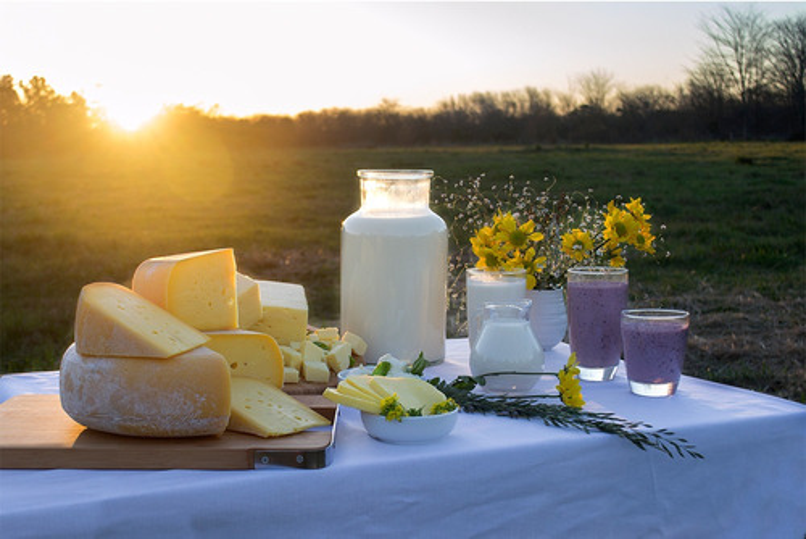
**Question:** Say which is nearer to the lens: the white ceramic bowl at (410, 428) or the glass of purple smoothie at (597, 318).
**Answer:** The white ceramic bowl is nearer the lens.

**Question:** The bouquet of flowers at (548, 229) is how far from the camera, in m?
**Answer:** Its depth is about 1.773 m.

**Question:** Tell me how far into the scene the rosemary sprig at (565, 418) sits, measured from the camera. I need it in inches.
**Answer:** Maybe 53.8 in.

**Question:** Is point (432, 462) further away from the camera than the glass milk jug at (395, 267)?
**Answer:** no

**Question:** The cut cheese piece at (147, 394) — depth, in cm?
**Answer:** Maybe 125.4 cm.

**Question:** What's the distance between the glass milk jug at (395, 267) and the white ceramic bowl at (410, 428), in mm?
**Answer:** Roughly 339 mm in a straight line.

